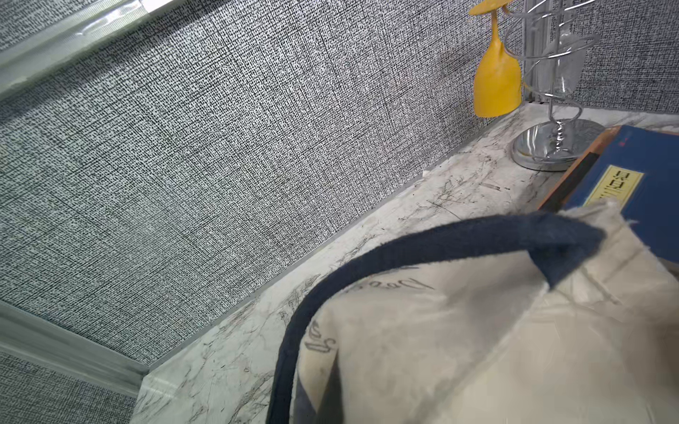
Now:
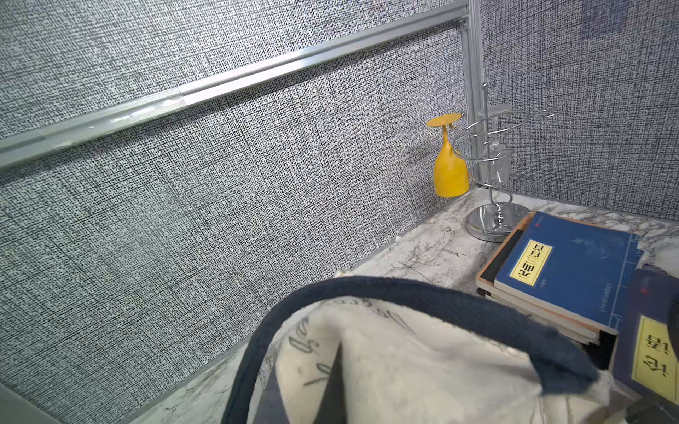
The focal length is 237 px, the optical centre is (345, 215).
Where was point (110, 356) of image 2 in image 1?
[146, 300]
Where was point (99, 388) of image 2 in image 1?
[144, 326]
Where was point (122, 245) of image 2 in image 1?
[126, 196]
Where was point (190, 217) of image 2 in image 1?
[189, 161]
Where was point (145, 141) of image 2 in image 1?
[116, 71]
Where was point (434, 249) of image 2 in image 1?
[469, 184]
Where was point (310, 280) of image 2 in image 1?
[329, 223]
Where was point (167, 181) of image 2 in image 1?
[155, 121]
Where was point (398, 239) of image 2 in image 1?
[425, 173]
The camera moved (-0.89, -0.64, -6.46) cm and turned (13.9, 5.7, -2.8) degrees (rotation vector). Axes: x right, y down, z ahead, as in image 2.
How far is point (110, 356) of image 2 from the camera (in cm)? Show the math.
Same point in image 1: (146, 300)
Lens distortion: small, but non-square pixels can throw off triangulation
Estimated depth ≈ 45.0 cm
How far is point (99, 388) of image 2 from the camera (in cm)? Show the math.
Same point in image 1: (144, 326)
Lens distortion: small, but non-square pixels can throw off triangulation
Estimated depth ≈ 45.3 cm
